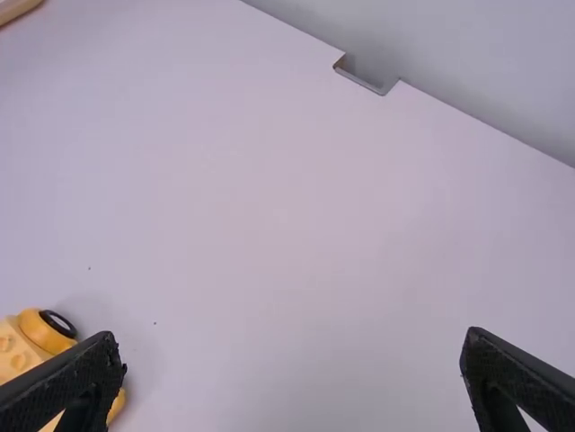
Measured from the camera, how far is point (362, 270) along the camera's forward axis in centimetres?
26.5

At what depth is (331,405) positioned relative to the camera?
0.736ft

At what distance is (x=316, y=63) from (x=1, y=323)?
341 mm

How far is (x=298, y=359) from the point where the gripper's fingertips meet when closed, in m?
0.15

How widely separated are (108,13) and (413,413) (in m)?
0.50

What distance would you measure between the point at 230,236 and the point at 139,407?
130 millimetres

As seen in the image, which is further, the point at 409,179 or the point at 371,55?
the point at 371,55

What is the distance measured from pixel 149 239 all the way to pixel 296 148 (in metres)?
0.15

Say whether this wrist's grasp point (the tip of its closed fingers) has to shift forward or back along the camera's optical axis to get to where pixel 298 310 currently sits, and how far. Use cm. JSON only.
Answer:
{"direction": "forward", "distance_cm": 15.7}

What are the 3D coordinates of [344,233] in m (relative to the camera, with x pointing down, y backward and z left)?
(0.011, -0.279, -0.044)

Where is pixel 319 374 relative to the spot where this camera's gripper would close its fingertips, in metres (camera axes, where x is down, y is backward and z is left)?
(0.067, -0.137, -0.020)

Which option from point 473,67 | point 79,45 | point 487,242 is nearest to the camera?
point 487,242

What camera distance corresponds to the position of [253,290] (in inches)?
10.16

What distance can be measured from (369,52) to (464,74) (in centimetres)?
10.3

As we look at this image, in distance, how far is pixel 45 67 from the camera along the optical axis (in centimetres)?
36.4

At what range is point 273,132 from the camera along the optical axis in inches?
12.77

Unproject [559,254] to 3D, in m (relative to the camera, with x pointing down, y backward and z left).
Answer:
(0.026, -0.270, -0.210)

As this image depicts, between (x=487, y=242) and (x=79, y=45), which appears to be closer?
(x=487, y=242)

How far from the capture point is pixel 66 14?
1.322 ft

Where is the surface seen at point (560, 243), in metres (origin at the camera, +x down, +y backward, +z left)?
(0.018, -0.275, -0.214)

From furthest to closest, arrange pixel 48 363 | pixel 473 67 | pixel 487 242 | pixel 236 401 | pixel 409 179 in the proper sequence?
pixel 473 67
pixel 409 179
pixel 487 242
pixel 236 401
pixel 48 363

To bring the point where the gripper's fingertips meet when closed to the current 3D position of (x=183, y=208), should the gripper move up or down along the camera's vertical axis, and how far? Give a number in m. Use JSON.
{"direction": "up", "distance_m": 0.044}

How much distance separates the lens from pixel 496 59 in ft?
1.01

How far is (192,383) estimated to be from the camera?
0.23 meters

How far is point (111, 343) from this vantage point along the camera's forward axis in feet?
0.30

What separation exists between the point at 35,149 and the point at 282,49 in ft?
0.85

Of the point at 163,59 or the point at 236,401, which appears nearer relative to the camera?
the point at 236,401
